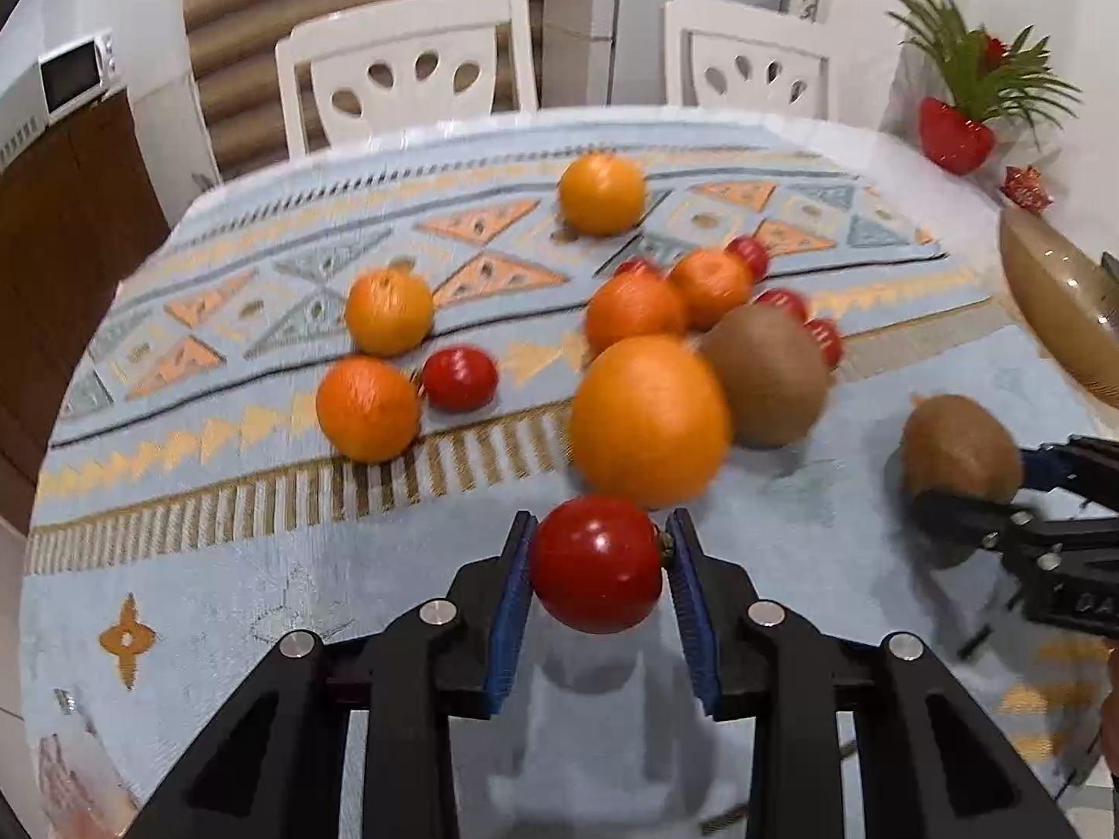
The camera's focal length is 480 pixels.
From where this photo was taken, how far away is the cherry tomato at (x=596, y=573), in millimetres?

About 99 millimetres

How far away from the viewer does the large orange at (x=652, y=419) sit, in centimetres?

About 13.9 centimetres

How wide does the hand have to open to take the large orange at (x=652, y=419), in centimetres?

About 5.1 centimetres

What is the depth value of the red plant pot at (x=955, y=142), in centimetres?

About 53.8 centimetres

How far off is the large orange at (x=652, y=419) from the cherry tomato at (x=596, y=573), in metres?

About 0.054 metres

